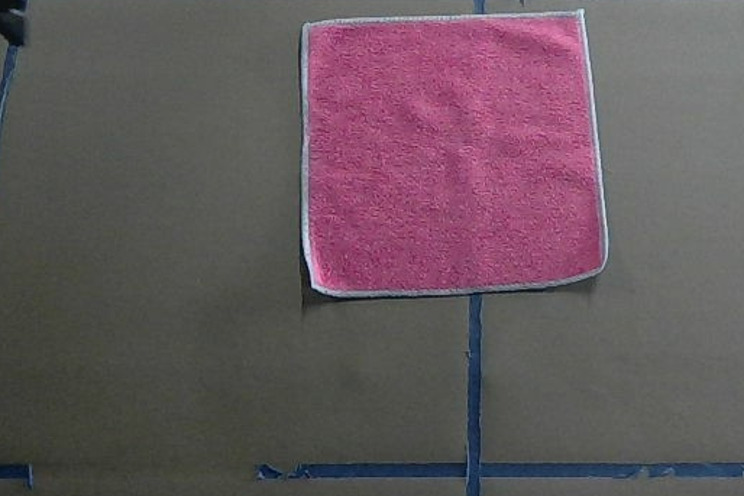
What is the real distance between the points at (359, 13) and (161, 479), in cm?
40.5
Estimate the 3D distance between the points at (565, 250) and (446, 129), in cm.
14.2
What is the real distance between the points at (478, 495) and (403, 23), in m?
0.39
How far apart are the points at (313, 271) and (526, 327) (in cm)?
17.4
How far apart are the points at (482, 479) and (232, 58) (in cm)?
40.5
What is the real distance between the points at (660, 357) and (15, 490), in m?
0.49
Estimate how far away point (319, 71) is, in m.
0.87
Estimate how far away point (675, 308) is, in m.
0.80
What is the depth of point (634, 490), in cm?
75.5
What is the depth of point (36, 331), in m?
0.79
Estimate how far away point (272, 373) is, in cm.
77.9
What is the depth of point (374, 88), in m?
0.86
